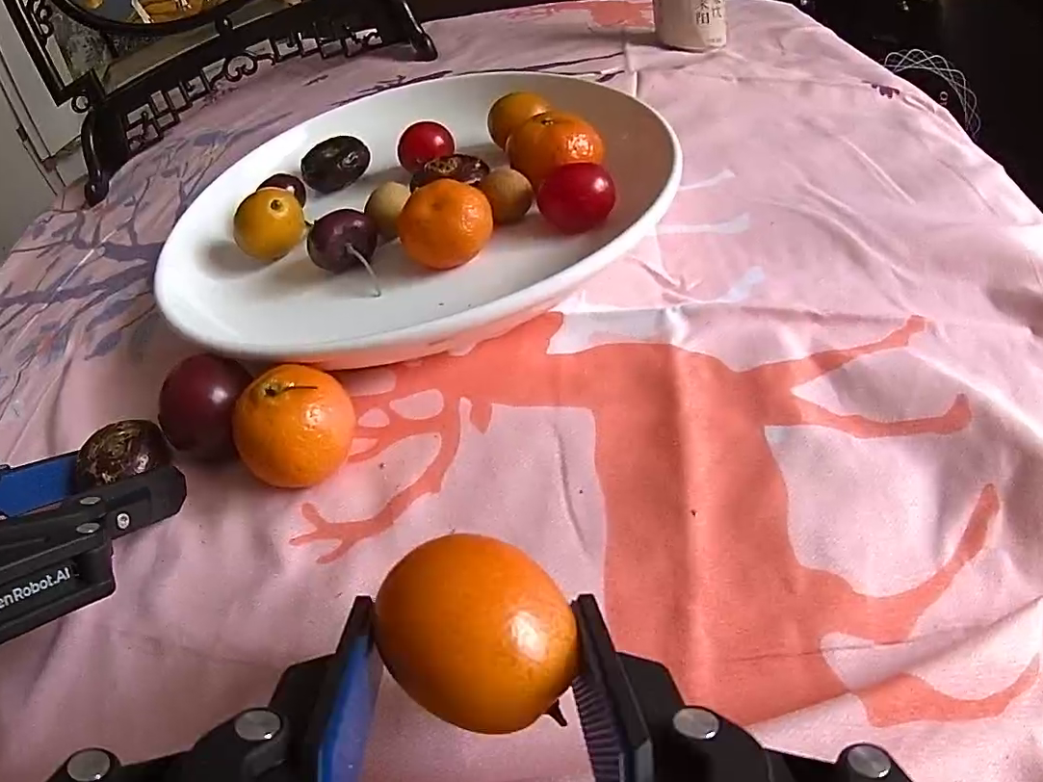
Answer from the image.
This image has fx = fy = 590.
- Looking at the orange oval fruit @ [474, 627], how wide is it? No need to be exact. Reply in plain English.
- 4 cm, roughly.
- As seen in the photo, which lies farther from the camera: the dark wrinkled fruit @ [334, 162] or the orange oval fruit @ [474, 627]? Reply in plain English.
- Looks like the dark wrinkled fruit.
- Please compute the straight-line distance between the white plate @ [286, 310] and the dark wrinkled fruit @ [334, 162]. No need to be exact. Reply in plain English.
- Close to 11 cm.
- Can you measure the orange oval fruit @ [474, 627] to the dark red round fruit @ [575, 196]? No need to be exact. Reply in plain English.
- Approximately 19 cm.
